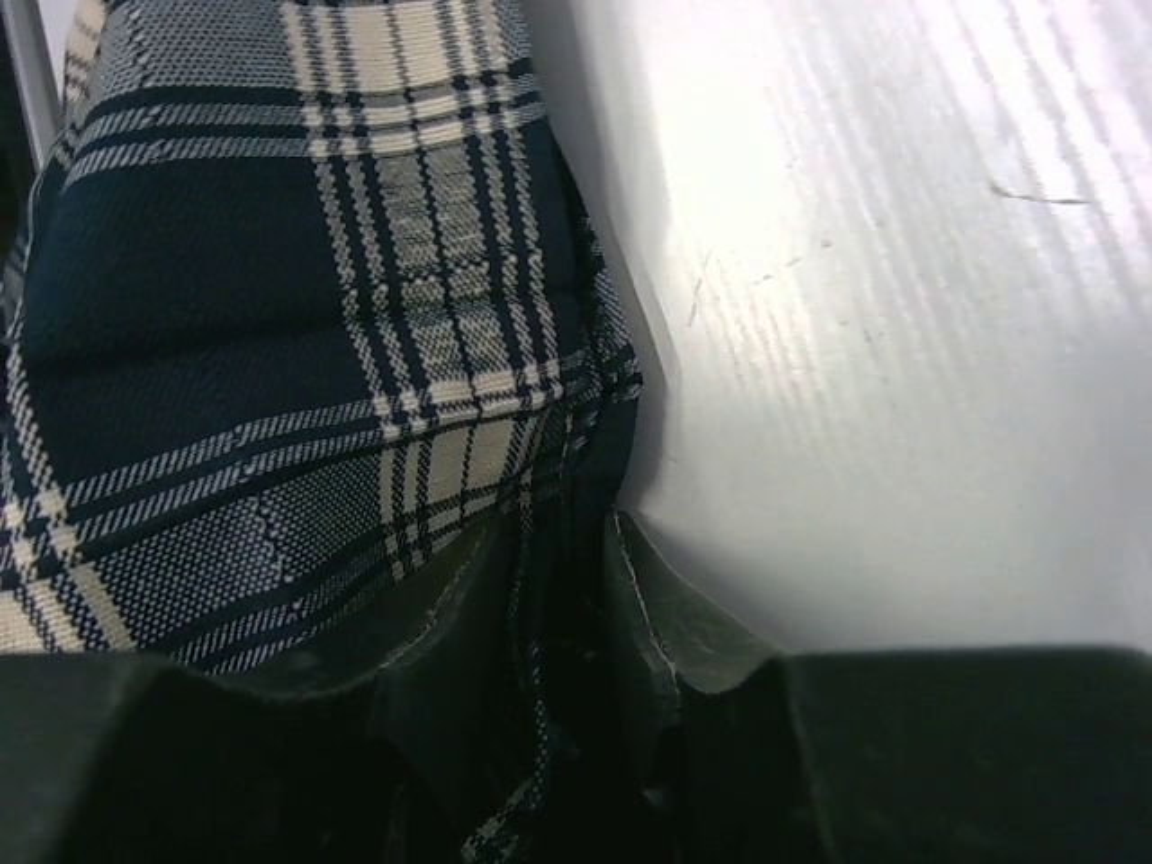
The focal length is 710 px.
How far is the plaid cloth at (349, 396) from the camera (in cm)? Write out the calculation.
Physical span ≈ 10.9 cm
Opposite edges: (14, 318), (624, 460)
Span in the image = √((624 − 14)² + (460 − 318)²) = 626 px
Depth = focal length × physical span ÷ span in the image = 710 × 10.9 ÷ 626 = 12.4 cm
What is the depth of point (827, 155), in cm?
11.7
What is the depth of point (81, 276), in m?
0.115
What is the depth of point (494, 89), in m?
0.138
